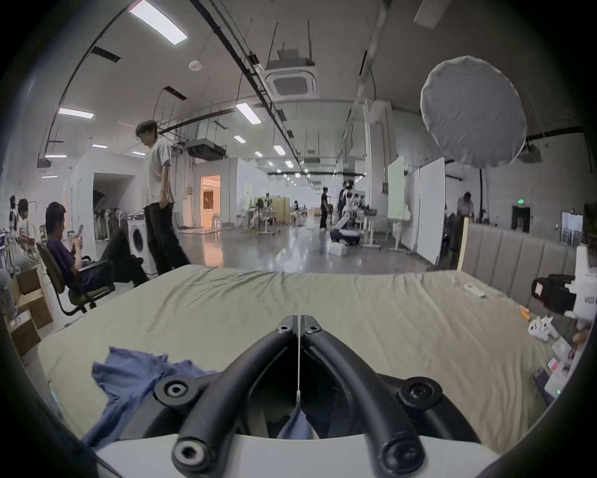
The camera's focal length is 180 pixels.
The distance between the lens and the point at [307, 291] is 0.78 metres.
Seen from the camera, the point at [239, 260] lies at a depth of 2.91 metres.
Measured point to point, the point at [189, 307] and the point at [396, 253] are 3.72 metres apart.
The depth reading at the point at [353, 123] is 5.82 metres.
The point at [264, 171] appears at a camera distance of 7.67 metres.
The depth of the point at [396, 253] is 3.36 metres.
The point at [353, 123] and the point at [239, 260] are 6.57 metres apart.
